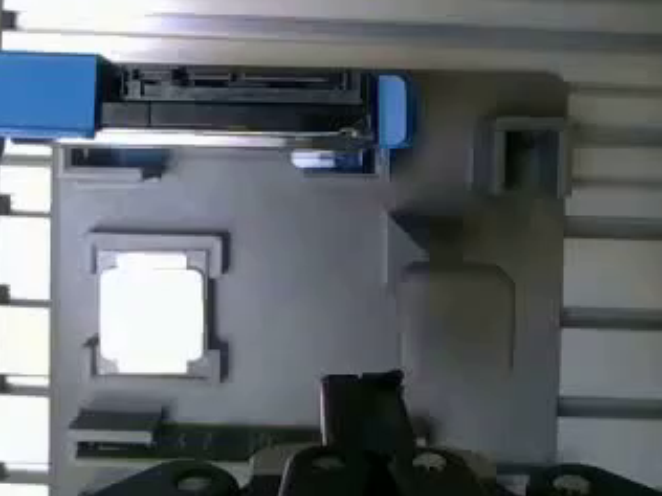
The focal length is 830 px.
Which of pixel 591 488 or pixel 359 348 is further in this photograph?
pixel 359 348

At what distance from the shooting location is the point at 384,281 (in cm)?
36.2

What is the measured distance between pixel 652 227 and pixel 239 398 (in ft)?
0.651

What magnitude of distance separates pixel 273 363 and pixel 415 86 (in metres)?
0.135

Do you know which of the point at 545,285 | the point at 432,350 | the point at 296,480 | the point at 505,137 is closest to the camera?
the point at 296,480

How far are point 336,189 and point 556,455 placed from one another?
0.154 meters

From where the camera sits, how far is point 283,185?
1.171 feet

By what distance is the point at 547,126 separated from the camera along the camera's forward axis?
32.3cm

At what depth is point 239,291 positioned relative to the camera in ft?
1.185

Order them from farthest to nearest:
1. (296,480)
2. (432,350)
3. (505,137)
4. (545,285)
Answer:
(545,285) → (505,137) → (432,350) → (296,480)

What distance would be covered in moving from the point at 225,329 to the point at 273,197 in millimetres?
61

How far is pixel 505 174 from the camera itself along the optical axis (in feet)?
1.166

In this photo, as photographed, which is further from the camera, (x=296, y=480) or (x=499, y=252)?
(x=499, y=252)

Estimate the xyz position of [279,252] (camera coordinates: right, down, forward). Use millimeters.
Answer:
(-22, 1, 360)

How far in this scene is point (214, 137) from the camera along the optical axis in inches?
8.03

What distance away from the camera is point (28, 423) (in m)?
0.372

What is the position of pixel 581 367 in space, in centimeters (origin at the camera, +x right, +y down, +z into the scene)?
(11.1, 5.2, 38.1)

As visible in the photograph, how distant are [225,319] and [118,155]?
84 mm

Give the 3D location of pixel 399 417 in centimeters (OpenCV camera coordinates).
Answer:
(1.1, 2.8, 14.4)

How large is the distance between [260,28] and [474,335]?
0.194 metres

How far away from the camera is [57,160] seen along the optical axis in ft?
1.108

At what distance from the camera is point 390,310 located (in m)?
0.361

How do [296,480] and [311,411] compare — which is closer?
[296,480]
